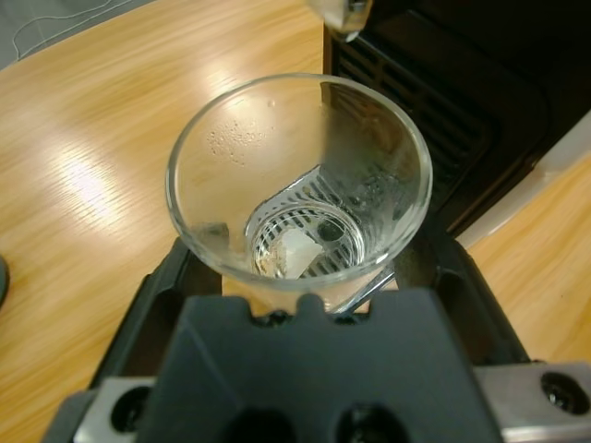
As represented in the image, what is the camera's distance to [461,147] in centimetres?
8.5

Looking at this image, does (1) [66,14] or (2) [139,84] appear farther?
(1) [66,14]

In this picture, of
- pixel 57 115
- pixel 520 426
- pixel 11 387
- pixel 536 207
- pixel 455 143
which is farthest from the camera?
pixel 57 115

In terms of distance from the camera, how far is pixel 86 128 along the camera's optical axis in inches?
9.13

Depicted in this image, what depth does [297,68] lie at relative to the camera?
25.5 centimetres

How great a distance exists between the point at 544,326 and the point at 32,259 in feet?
1.077

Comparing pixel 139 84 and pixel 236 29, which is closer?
pixel 139 84

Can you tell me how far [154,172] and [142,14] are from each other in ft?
0.754

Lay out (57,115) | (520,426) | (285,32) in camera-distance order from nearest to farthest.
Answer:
(520,426), (57,115), (285,32)

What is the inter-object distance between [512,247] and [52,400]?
291 mm

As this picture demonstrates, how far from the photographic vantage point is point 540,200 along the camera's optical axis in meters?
0.192

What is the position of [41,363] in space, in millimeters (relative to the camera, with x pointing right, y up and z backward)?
(-153, -73, -156)

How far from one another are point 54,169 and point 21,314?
115mm

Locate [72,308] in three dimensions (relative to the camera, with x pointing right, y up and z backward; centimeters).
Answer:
(-14.3, -4.3, -16.9)

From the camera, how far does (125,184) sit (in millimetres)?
207

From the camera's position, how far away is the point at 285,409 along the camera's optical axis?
4.1cm

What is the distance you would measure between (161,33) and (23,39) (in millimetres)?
2231

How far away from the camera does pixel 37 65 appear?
0.272 m

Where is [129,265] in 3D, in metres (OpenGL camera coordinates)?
(-0.113, -0.017, -0.180)

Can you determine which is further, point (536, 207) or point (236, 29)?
point (236, 29)

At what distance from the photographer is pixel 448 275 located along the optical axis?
0.264 ft

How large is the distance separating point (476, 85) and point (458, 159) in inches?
0.95

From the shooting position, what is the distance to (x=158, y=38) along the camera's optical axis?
0.282m
